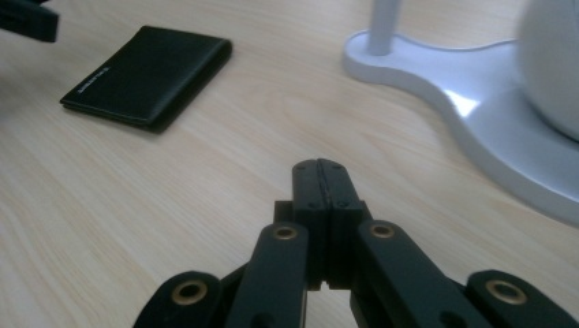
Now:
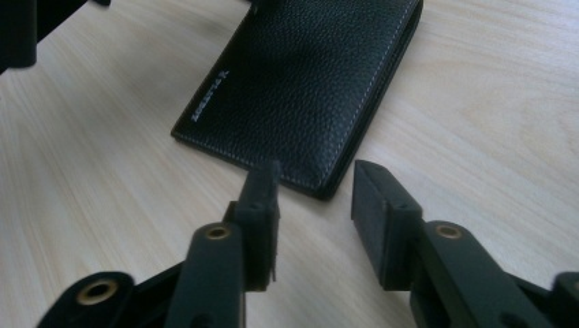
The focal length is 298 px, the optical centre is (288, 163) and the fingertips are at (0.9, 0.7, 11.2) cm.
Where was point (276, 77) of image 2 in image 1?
[139, 71]
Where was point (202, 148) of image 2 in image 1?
[81, 107]
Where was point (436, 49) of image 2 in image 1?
[238, 68]
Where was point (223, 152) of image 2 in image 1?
[95, 108]
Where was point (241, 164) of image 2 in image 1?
[107, 115]
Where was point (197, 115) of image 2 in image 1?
[82, 90]
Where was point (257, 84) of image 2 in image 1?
[126, 74]
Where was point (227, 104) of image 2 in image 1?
[104, 84]
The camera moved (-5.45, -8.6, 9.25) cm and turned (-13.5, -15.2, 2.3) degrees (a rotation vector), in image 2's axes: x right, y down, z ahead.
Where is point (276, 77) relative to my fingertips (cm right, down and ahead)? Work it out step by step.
Same point in image 1: (139, 71)
Lens distortion: small
Without the rotation = (139, 71) rotated by (13.5, 15.2, -2.3) degrees = (214, 5)
Parallax in y = 5 - 77 = -72 px
Pixels from centre = 5 - 163 = -158 px
Depth = (focal length × move down - pixels from centre × move ahead) / parallax = (298 × (-8.6) - (-158) × 9.25) / (-72) = (-2562.8 - (-1461.5)) / (-72) = -1101.3 / (-72) = 15.3 cm
Right of the camera = (x - centre x) × depth / focal length = (276 - 288) × 15.3 / 298 = -0.6 cm
Down from the camera = (y - centre y) × depth / focal length = (77 - 163) × 15.3 / 298 = -4.4 cm
From the fingertips = (right, down, depth) - fingertips = (-0.6, -4.4, 15.3) - (0.9, 0.7, 11.2) = (-1.5, -5.1, 4.1) cm
Would closing now pinch that exact spot? no
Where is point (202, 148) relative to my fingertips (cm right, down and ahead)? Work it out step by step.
Same point in image 1: (81, 107)
Lens distortion: small
Without the rotation = (81, 107) rotated by (13.5, 15.2, -2.3) degrees = (170, 49)
Parallax in y = 49 - 148 = -99 px
Pixels from centre = 49 - 163 = -114 px
Depth = (focal length × move down - pixels from centre × move ahead) / parallax = (298 × (-8.6) - (-114) × 9.25) / (-99) = (-2562.8 - (-1054.5)) / (-99) = -1508.3 / (-99) = 15.2 cm
Right of the camera = (x - centre x) × depth / focal length = (202 - 288) × 15.2 / 298 = -4.4 cm
Down from the camera = (y - centre y) × depth / focal length = (148 - 163) × 15.2 / 298 = -0.8 cm
From the fingertips = (right, down, depth) - fingertips = (-4.4, -0.8, 15.2) - (0.9, 0.7, 11.2) = (-5.3, -1.5, 4.0) cm
Would closing now pinch that exact spot? no
